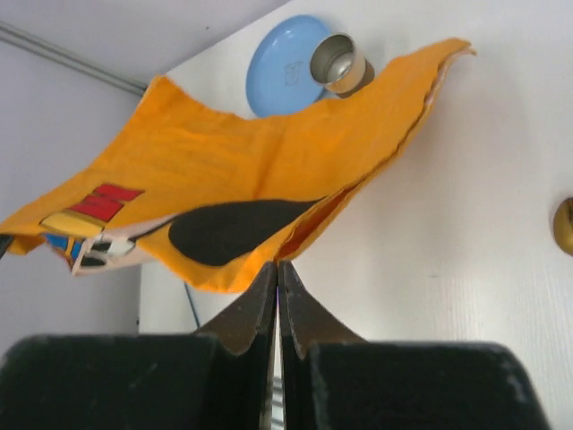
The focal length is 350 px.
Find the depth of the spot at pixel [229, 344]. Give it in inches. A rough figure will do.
approx. 3 inches
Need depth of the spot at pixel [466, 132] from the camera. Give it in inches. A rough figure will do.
approx. 18 inches
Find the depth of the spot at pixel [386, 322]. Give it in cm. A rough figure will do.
approx. 49 centimetres
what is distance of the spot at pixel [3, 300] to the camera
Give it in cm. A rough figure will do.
approx. 73 centimetres
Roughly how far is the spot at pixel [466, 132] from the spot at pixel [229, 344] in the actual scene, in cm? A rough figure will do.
approx. 48 centimetres
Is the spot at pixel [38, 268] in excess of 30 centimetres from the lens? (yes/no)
yes
